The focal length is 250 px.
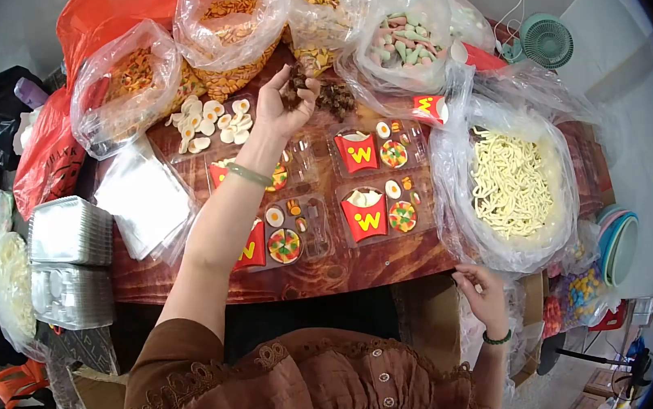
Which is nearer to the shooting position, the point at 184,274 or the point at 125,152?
the point at 184,274

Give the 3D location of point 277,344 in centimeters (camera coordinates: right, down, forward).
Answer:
(-4.5, 13.4, 20.8)

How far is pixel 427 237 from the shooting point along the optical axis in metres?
0.462

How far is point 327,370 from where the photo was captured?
0.690 ft

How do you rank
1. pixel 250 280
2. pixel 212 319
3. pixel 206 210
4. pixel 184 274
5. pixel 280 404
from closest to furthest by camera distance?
1. pixel 280 404
2. pixel 212 319
3. pixel 184 274
4. pixel 206 210
5. pixel 250 280

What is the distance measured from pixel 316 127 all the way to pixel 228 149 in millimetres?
182

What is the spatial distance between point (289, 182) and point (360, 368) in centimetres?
32.5

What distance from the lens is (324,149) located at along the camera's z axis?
47.1 centimetres

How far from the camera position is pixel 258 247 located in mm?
407

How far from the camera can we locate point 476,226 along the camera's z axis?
44.3 cm

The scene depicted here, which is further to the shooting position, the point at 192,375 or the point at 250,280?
the point at 250,280

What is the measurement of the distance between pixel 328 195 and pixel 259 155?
0.541 ft

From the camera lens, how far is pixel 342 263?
1.427 feet

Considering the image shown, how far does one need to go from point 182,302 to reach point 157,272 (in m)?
0.238

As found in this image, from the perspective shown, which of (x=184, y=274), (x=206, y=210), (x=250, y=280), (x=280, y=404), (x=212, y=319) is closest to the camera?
(x=280, y=404)

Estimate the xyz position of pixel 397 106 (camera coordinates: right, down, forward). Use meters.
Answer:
(0.161, -0.216, 0.509)

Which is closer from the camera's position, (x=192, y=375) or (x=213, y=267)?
(x=192, y=375)

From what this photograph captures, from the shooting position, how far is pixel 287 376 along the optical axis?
177 millimetres

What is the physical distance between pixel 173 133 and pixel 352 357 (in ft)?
1.734

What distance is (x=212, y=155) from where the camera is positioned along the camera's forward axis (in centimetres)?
44.6

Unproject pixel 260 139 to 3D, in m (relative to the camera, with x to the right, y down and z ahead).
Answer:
(-0.091, -0.089, 0.327)

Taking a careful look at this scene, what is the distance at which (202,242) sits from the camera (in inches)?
11.64

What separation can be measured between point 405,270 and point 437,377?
22.7 cm
